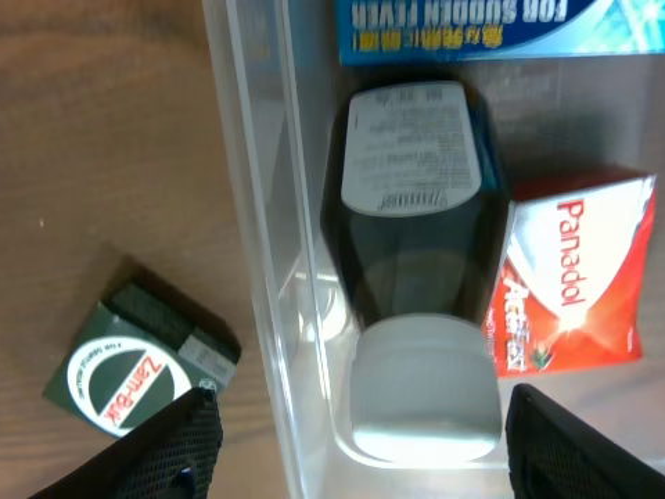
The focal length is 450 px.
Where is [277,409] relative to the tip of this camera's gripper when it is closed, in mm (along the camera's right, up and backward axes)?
(-30, -46, -131)

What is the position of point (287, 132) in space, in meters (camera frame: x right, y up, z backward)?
(-0.017, 0.046, -0.176)

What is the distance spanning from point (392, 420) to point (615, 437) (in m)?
0.191

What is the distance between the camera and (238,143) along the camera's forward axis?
0.180 m

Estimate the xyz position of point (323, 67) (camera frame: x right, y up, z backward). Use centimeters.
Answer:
(-0.3, 6.7, -16.6)

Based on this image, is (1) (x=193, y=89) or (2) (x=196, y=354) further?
(2) (x=196, y=354)

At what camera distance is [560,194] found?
0.457 ft

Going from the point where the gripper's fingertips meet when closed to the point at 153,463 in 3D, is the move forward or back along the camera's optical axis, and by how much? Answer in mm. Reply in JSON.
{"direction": "back", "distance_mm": 19}

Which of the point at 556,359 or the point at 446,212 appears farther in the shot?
the point at 556,359

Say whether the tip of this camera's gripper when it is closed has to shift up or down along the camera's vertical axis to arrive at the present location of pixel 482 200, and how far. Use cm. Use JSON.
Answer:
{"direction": "up", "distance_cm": 4.6}

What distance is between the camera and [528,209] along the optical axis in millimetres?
140

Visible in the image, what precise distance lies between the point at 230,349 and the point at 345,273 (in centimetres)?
11.7

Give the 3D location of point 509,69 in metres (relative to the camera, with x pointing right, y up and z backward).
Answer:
(0.063, 0.064, -0.157)

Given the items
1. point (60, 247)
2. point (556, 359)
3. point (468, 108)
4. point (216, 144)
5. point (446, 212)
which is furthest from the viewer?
point (60, 247)

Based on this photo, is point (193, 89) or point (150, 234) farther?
point (150, 234)

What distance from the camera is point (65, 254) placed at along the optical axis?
0.206 meters

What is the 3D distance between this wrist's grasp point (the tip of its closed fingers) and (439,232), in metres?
0.045

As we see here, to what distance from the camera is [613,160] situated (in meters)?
0.167

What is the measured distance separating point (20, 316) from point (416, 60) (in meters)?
0.215

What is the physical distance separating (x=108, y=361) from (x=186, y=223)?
66 millimetres

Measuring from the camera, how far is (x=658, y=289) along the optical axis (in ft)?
0.604

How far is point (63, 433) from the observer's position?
246 millimetres

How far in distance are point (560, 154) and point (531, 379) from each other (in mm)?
104

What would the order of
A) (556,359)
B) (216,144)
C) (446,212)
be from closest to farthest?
(446,212), (556,359), (216,144)

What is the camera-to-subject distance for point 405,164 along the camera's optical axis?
0.117m

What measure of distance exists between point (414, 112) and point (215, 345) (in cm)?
13.7

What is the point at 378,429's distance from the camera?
0.085 m
